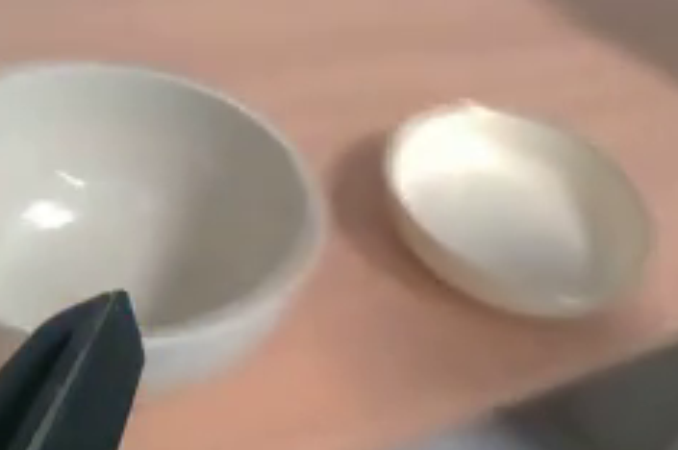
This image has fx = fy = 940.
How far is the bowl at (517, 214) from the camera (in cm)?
47.7
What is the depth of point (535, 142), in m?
0.518
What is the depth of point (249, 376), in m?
0.377
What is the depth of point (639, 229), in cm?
48.6
